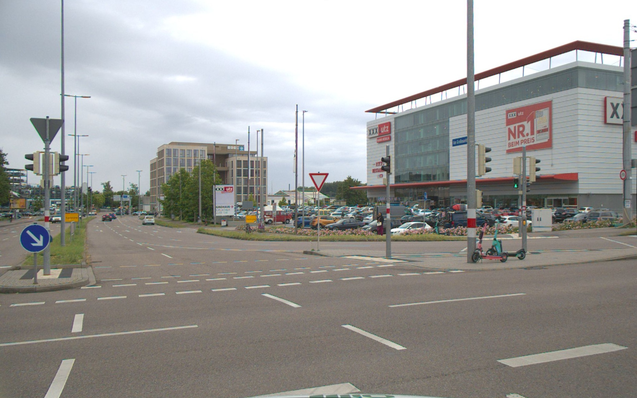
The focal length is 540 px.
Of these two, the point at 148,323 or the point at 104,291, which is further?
the point at 104,291

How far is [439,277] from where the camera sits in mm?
12048

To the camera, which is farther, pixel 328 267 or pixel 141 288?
pixel 328 267

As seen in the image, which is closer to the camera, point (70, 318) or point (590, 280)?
point (70, 318)

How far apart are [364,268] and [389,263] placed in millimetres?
1490

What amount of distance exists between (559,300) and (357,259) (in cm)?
961

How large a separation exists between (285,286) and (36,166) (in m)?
7.93

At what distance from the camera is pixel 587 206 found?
78370mm

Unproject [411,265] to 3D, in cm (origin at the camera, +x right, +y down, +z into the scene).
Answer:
(237, 179, 1441)

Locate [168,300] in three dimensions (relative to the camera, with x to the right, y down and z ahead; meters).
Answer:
(-2.87, 1.84, 9.88)

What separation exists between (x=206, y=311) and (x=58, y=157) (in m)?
8.54

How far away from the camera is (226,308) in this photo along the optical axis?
8.84 m

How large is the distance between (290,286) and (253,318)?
3.42 metres

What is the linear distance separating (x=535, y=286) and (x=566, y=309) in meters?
2.63

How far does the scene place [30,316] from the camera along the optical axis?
28.7ft

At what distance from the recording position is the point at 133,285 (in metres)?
12.4

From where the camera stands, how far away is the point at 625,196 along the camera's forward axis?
3214 cm

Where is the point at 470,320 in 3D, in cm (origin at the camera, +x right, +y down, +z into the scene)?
(199, 161, 726)

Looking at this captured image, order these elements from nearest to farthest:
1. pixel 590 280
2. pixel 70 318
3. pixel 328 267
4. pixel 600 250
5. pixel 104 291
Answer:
pixel 70 318
pixel 590 280
pixel 104 291
pixel 328 267
pixel 600 250

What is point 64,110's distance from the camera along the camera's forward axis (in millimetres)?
25261

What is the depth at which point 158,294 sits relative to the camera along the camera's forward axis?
10762 millimetres

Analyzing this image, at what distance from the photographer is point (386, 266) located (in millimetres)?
14365

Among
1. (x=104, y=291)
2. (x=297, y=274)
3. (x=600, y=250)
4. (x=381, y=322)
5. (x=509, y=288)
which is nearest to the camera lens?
(x=381, y=322)
